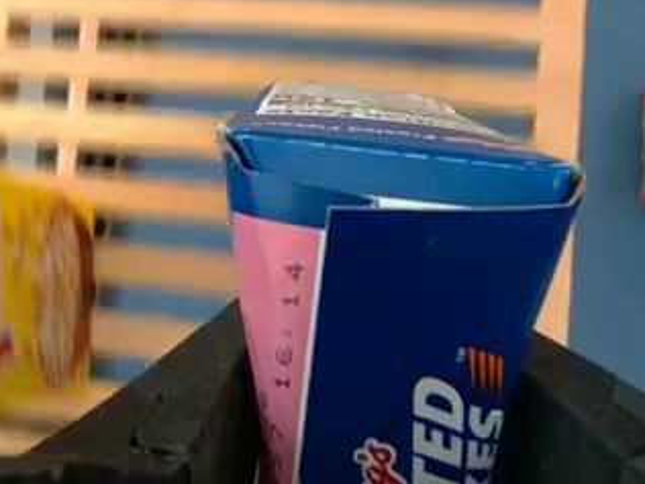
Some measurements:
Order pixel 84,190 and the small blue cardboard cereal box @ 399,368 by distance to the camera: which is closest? the small blue cardboard cereal box @ 399,368
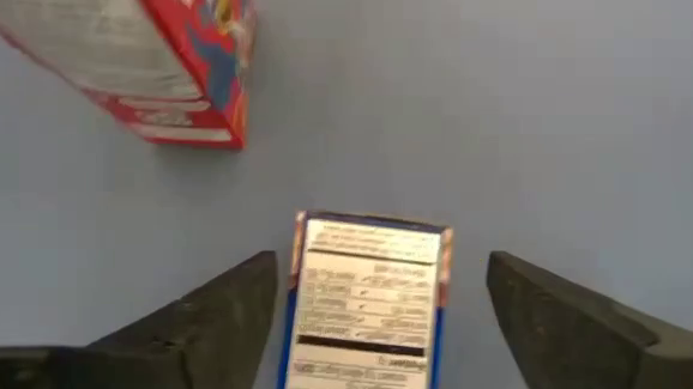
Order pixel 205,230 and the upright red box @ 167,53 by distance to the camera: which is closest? the upright red box @ 167,53
